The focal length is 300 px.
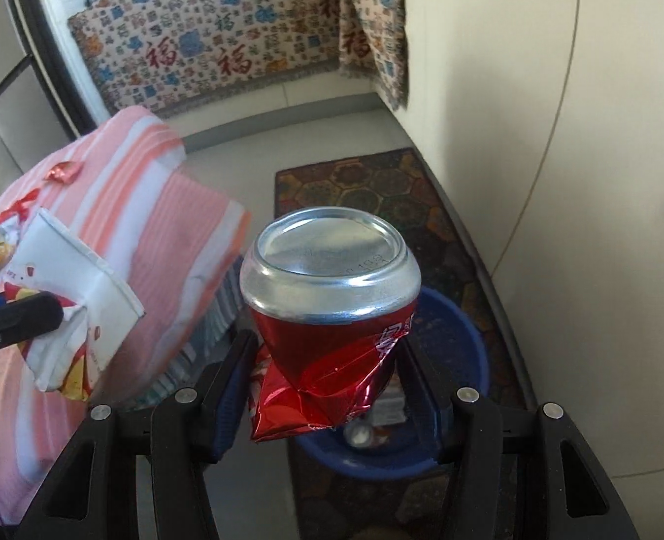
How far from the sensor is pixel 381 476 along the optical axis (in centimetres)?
26.7

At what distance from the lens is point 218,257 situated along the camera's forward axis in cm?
33.7

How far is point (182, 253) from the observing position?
294 millimetres

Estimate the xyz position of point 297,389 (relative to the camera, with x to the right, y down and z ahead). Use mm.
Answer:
(-9, 33, 78)

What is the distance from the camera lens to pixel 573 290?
0.303 m

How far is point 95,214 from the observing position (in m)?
0.233

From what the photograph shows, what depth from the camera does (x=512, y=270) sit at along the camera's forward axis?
464 millimetres

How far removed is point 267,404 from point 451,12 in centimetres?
61.3

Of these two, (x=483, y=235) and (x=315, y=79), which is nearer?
(x=483, y=235)

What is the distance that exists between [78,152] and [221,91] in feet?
2.339

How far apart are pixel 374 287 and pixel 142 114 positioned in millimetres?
503

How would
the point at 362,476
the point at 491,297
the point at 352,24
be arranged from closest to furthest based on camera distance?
the point at 362,476, the point at 491,297, the point at 352,24

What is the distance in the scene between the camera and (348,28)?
0.737 meters

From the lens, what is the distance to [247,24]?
71.8cm

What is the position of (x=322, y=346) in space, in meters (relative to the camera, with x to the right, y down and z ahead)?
(-0.002, 0.020, 0.077)

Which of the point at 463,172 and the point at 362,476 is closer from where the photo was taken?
the point at 362,476

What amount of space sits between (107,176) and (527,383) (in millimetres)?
792

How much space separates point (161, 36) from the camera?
2.174ft

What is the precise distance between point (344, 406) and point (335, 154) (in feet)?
3.329

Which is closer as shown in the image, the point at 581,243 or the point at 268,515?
the point at 581,243

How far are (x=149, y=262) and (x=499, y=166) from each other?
51.0 cm

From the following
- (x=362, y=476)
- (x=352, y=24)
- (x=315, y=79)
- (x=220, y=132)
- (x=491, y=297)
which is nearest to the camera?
(x=362, y=476)

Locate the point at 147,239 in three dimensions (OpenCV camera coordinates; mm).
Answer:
(-169, -26, 240)
